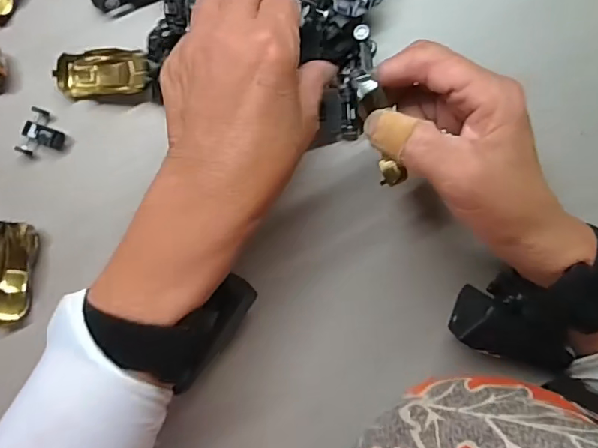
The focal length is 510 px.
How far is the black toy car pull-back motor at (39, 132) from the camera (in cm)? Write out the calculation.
Edge pixels: (15, 146), (68, 145)
Actual size ≈ 3.5 cm
Size in pixels = √((68 - 15)² + (146 - 145)²) = 53 px
Depth = focal length · actual size / size in pixels = 510 · 3.5 / 53 = 33.7 cm
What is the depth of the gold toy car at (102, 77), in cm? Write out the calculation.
Edge pixels: (54, 78), (152, 70)
Actual size ≈ 6.5 cm
Size in pixels = √((152 - 54)² + (78 - 70)²) = 98 px
Depth = focal length · actual size / size in pixels = 510 · 6.5 / 98 = 33.8 cm
